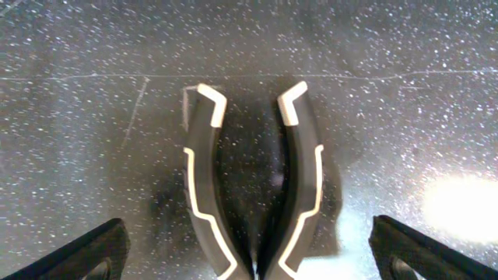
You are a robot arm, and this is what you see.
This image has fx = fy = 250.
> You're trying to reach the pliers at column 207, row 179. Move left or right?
left
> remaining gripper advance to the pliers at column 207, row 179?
0.01 metres
